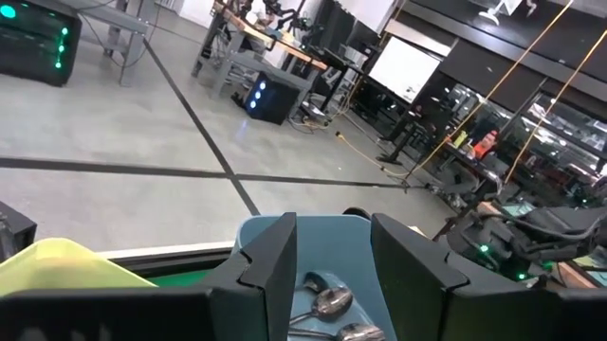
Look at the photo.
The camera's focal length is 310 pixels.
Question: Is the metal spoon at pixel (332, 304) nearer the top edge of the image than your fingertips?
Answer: no

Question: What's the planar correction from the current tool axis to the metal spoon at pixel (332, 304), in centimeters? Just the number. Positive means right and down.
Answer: (2.5, 26.5)

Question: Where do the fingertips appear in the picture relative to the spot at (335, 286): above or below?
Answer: above

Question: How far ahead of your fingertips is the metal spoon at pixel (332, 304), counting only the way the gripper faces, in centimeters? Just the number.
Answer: 24.5

